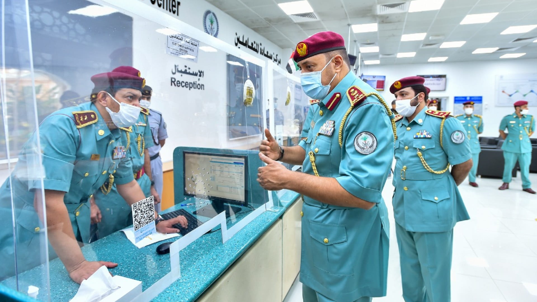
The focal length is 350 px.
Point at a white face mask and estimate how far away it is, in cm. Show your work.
Location: (124, 114)
Edges: (105, 107), (137, 119)
Size in the image = sqrt((137 - 105)^2 + (119 - 107)^2) = 34 px
Physical size ≈ 15.4 cm
Distance from the camera = focal length * physical size / size in the image = 350 * 15.4 / 34 = 158.5 cm
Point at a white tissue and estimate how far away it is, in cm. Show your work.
Location: (95, 287)
Edges: (70, 301), (111, 276)
Size in the image = sqrt((111 - 70)^2 + (301 - 276)^2) = 48 px
Physical size ≈ 17.4 cm
Distance from the camera = focal length * physical size / size in the image = 350 * 17.4 / 48 = 126.9 cm
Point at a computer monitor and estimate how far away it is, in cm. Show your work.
Location: (216, 181)
Edges: (183, 156), (247, 203)
Size in the image = sqrt((247 - 183)^2 + (203 - 156)^2) = 79 px
Physical size ≈ 48.0 cm
Distance from the camera = focal length * physical size / size in the image = 350 * 48.0 / 79 = 212.7 cm
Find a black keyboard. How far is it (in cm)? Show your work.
Location: (189, 219)
Edges: (161, 214), (197, 226)
Size in the image = sqrt((197 - 161)^2 + (226 - 214)^2) = 38 px
Physical size ≈ 21.4 cm
Distance from the camera = focal length * physical size / size in the image = 350 * 21.4 / 38 = 197.1 cm
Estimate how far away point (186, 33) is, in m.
1.747
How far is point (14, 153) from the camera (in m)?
1.067
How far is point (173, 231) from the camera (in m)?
1.847
